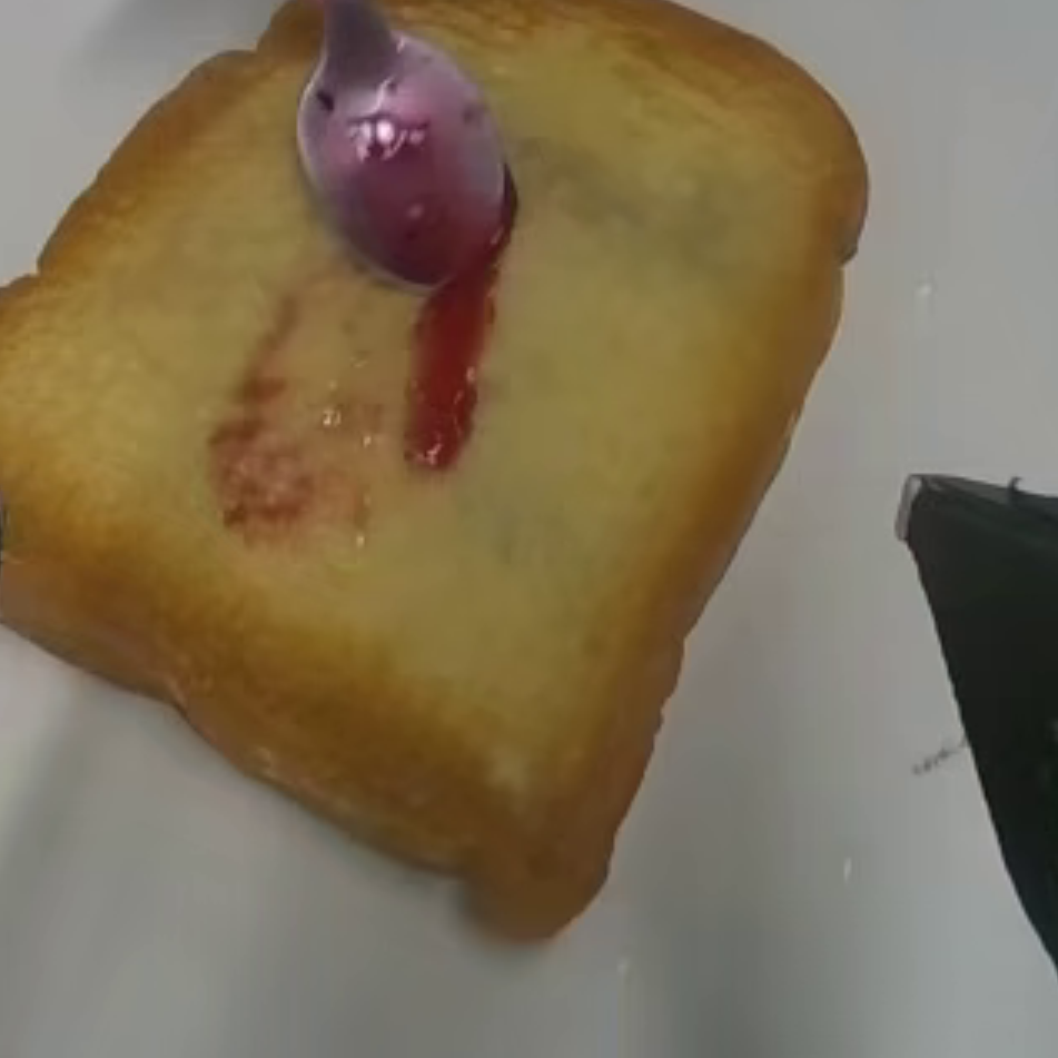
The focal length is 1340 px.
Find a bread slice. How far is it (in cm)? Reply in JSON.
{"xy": [435, 652], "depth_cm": 15.4}
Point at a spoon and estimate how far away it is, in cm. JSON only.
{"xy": [398, 135], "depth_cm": 17.0}
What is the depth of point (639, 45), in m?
0.208
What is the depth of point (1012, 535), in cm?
8.5
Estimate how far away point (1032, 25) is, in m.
0.227
